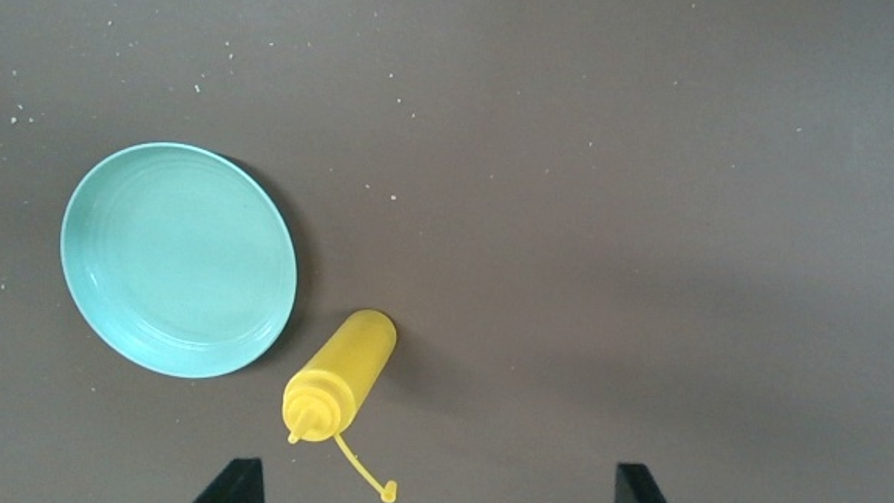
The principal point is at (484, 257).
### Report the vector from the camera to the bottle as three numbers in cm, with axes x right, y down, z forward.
-10.1, 8.6, 37.4

